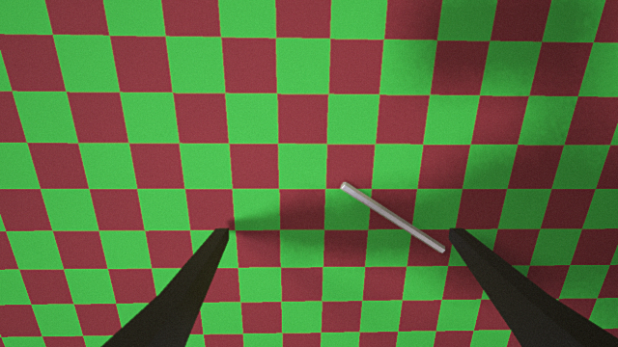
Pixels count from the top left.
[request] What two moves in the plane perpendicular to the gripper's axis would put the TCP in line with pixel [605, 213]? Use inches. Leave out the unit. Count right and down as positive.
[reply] [+4, +0]
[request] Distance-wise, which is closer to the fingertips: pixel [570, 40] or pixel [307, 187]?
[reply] pixel [307, 187]
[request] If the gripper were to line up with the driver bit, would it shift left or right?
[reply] right
